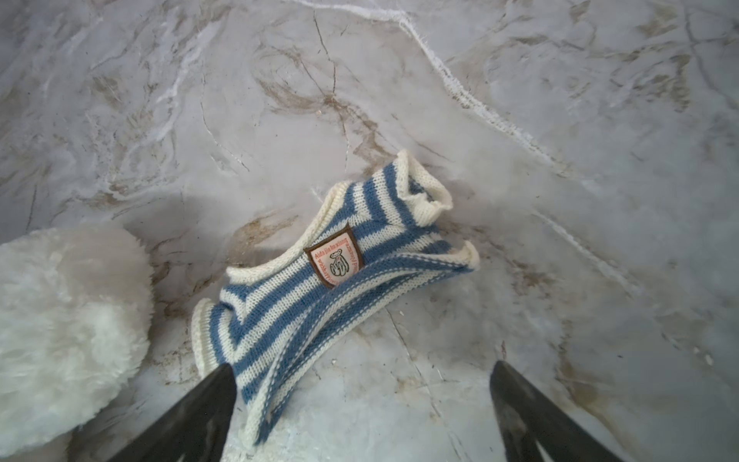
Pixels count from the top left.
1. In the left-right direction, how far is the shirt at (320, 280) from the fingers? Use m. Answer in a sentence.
The lateral shift required before the jaws line up with the shirt at (320, 280) is 0.03 m to the left.
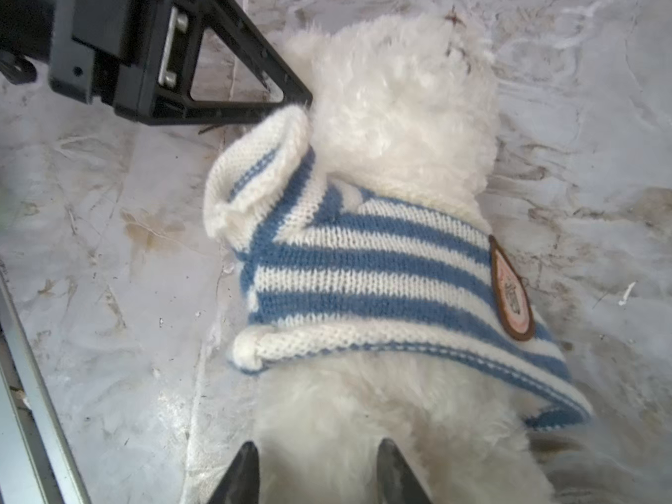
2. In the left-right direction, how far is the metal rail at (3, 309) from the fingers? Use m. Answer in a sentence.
The lateral shift required before the jaws line up with the metal rail at (3, 309) is 0.23 m to the left.
